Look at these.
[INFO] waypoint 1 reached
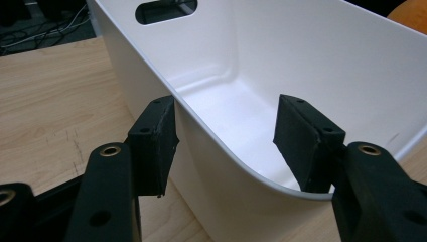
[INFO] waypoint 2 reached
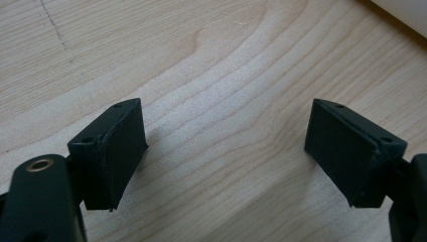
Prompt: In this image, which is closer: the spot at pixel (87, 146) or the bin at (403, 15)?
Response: The spot at pixel (87, 146)

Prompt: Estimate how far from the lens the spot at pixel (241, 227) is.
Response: Approx. 0.096 m

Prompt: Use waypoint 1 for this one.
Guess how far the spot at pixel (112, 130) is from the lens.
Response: Approx. 0.260 m

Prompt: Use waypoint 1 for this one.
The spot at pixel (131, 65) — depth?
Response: Approx. 0.171 m

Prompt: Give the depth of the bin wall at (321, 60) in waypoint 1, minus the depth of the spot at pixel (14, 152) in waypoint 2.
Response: 0.143 m

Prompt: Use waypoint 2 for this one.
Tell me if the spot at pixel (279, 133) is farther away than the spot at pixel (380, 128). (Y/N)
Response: Y

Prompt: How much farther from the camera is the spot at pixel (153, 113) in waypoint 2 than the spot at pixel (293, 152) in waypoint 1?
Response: 0.023 m

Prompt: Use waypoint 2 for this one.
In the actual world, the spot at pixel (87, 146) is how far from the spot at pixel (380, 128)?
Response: Approx. 0.095 m

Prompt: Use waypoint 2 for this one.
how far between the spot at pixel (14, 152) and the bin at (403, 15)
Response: Approx. 0.238 m

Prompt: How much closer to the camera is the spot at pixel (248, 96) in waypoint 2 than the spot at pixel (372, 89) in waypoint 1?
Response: 0.096 m

